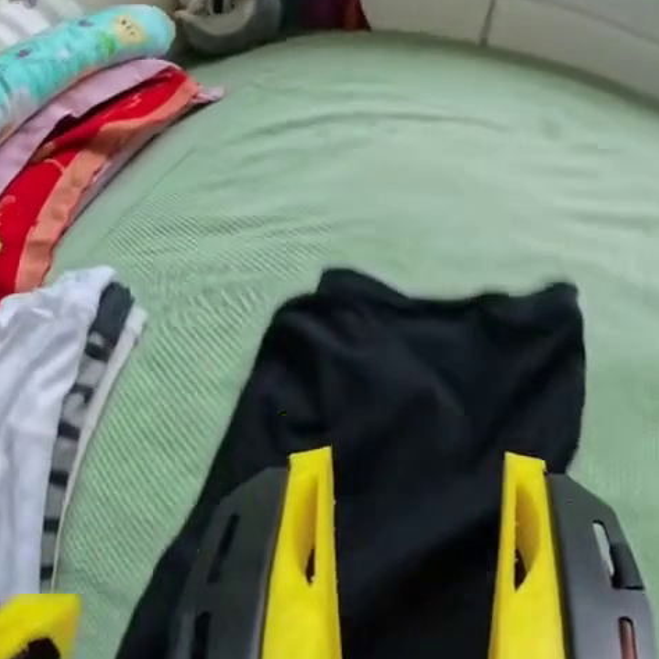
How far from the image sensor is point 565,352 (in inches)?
10.99

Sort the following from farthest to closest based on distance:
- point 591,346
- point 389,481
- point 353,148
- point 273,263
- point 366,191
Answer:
1. point 353,148
2. point 366,191
3. point 273,263
4. point 591,346
5. point 389,481

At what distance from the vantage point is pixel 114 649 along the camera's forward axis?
20.1 cm

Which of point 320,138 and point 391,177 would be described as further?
point 320,138

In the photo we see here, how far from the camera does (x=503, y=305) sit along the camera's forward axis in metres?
0.315

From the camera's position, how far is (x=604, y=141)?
59.4cm

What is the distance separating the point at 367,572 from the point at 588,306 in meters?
0.304

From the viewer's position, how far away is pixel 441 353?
0.962 feet

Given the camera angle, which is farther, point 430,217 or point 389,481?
point 430,217

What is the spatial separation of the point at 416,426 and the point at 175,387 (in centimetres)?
19.5

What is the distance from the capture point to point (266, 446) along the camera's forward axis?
26.3 centimetres

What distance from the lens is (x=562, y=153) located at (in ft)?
1.774

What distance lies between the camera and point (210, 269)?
400 mm

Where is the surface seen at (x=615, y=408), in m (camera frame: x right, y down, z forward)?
(0.224, 0.048, 0.249)

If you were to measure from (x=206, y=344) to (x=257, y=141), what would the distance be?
0.396 m

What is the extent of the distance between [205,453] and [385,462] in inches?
5.24

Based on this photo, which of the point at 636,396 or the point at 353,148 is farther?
the point at 353,148

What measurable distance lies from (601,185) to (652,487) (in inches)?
18.00

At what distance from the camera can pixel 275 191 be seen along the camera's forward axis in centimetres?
48.1

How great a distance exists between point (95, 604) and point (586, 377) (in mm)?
428

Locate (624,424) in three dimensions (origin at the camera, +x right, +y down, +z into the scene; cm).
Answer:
(22.8, 5.9, 23.9)

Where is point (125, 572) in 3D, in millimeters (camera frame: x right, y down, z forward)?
(-159, 156, 230)

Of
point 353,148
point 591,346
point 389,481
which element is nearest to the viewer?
point 389,481
